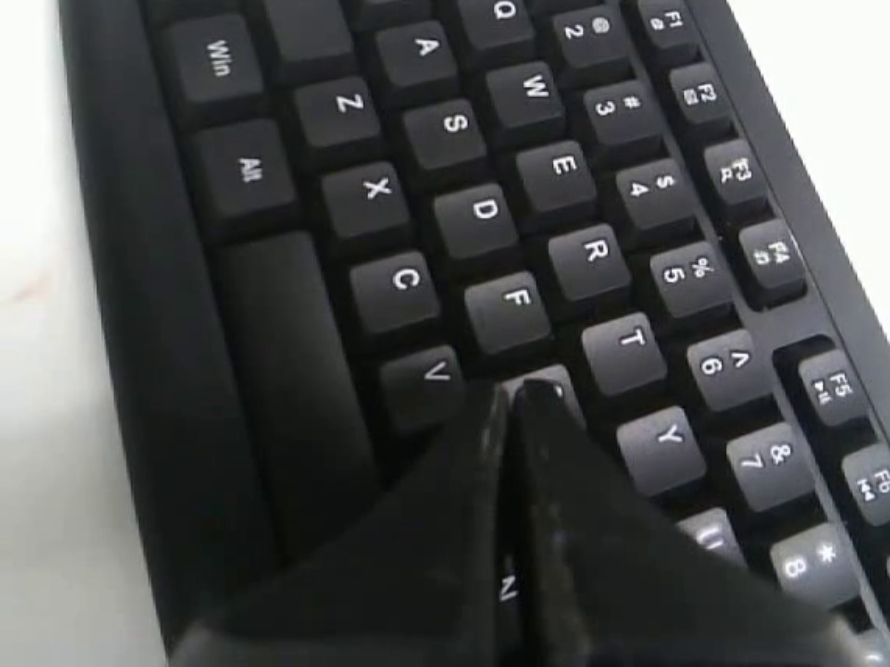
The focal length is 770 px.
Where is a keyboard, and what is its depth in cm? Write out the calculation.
Position in the image: (402, 159)
Opposite edges: (98, 292), (862, 292)
Size in the image = 862 - 98 = 764 px
Physical size ≈ 15.2 cm
Depth = focal length * physical size / size in the image = 770 * 15.2 / 764 = 15.3 cm
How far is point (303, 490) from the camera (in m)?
0.131
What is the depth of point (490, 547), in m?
0.071
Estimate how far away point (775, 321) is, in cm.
15.9
